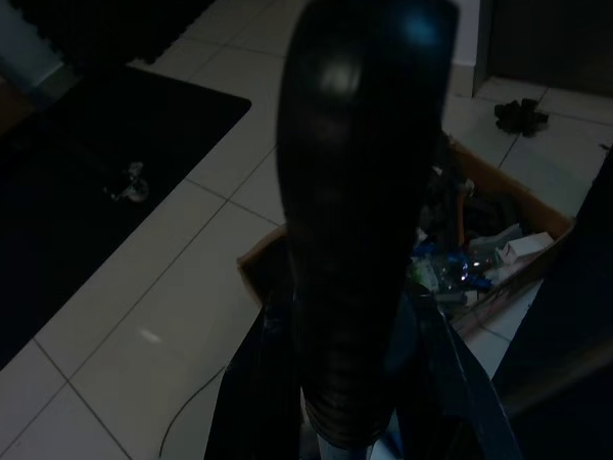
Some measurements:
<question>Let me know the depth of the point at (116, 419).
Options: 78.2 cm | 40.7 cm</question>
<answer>78.2 cm</answer>
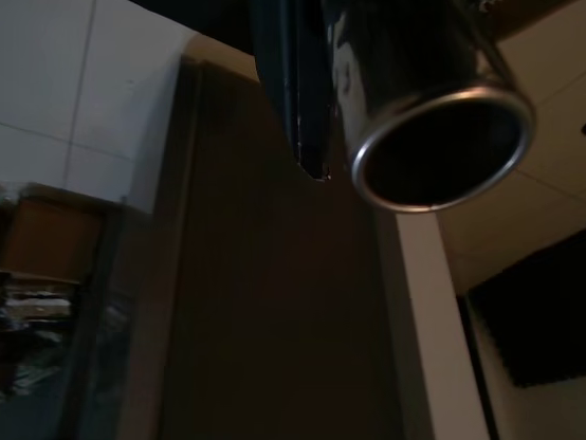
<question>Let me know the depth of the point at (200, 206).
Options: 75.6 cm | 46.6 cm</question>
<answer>75.6 cm</answer>
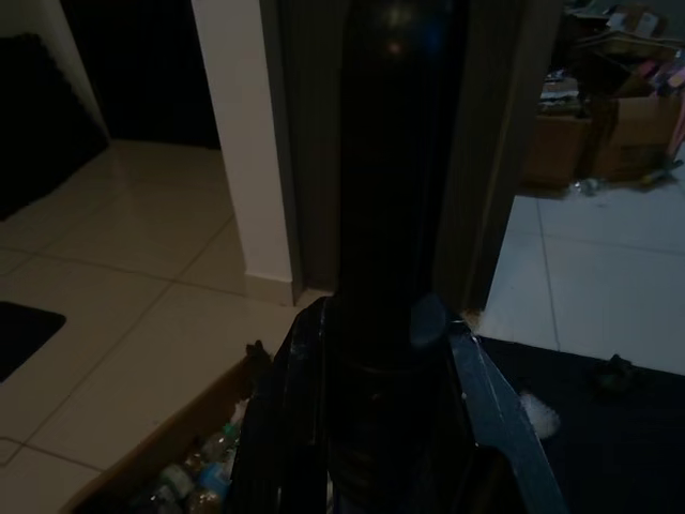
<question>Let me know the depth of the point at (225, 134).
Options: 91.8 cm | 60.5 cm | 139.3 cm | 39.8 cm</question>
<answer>91.8 cm</answer>
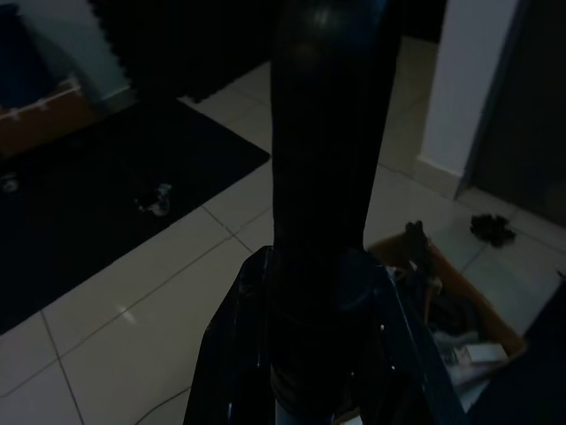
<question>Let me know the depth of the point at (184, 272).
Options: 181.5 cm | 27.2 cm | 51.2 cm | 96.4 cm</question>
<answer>96.4 cm</answer>
